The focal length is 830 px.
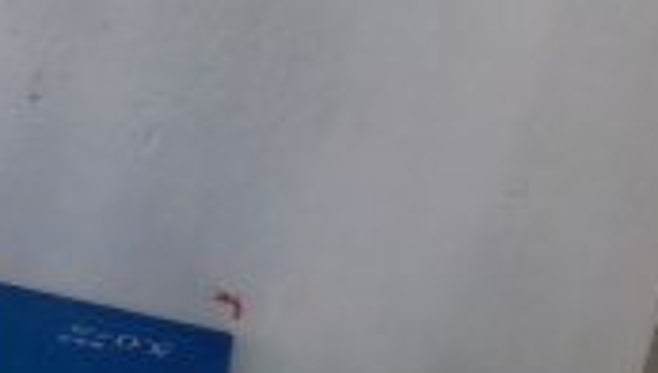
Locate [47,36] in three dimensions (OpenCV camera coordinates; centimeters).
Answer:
(-8.9, -4.7, 25.7)

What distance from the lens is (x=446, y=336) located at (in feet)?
0.932

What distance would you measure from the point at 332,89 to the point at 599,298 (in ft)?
0.379

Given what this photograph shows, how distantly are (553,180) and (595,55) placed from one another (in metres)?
0.042

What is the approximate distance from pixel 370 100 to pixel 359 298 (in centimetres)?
6.6

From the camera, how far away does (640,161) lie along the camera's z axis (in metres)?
0.279

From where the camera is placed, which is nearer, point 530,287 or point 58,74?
point 58,74

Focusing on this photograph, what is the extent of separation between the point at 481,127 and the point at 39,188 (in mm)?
145

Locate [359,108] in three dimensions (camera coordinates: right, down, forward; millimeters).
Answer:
(9, -25, 269)

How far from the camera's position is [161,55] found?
26.1cm

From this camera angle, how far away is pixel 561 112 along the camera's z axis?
0.275 metres

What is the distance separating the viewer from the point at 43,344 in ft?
0.759

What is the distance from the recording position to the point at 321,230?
274 millimetres

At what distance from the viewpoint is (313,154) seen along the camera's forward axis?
270mm

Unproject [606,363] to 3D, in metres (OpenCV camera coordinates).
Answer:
(0.095, 0.061, 0.290)

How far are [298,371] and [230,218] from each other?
0.058 metres

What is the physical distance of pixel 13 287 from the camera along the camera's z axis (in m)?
0.266

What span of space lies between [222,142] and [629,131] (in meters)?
0.133

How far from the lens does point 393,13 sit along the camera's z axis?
26.5cm

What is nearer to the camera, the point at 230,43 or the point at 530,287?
the point at 230,43
